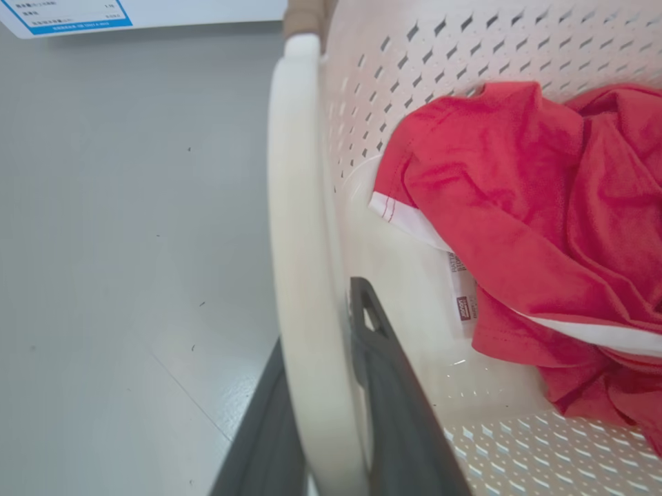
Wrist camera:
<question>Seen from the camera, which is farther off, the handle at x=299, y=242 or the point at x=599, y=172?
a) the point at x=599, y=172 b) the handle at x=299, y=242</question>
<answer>a</answer>
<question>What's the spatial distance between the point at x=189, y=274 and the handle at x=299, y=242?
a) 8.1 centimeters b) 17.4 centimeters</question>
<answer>b</answer>
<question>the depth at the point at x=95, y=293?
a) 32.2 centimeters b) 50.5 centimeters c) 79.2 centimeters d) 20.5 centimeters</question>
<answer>d</answer>
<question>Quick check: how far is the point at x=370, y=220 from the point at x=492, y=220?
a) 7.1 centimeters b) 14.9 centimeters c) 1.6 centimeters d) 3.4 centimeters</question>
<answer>a</answer>
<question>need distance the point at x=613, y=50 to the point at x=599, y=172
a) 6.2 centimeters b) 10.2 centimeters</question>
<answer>a</answer>
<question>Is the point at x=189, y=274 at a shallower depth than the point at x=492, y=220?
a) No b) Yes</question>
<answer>a</answer>
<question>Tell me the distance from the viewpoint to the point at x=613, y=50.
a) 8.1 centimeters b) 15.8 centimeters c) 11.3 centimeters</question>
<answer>b</answer>
